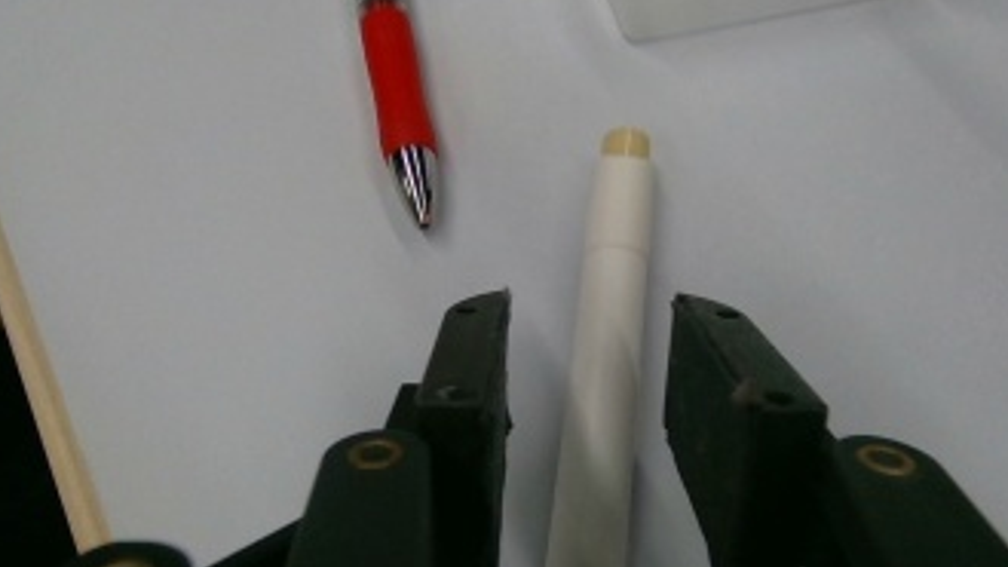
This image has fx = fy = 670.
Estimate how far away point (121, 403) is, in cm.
12.6
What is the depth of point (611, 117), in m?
0.150
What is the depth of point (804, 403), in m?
0.070
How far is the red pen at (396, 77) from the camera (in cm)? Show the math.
Real span ≈ 1.1 cm
Endpoints: (370, 83), (421, 73)
Apparent span = sqrt((421 - 370)^2 + (83 - 73)^2) = 52 px
Depth = focal length * real span / apparent span = 670 * 1.1 / 52 = 14.2 cm
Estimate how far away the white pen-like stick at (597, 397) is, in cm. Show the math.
Real span ≈ 1.2 cm
Endpoints: (568, 394), (635, 402)
Apparent span = sqrt((635 - 568)^2 + (402 - 394)^2) = 67 px
Depth = focal length * real span / apparent span = 670 * 1.2 / 67 = 12.0 cm
